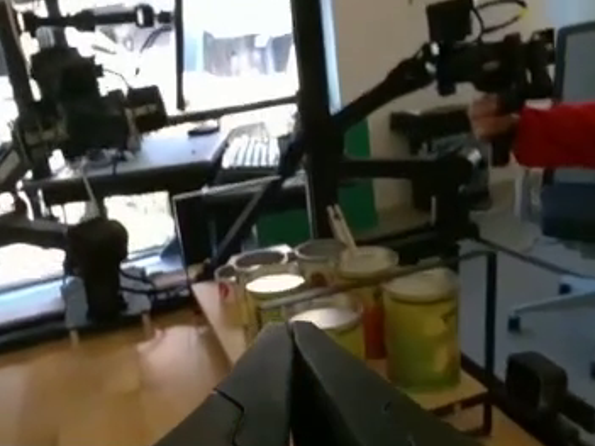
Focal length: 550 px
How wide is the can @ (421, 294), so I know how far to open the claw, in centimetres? 6.0 cm
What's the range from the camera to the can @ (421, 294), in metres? 0.464 m
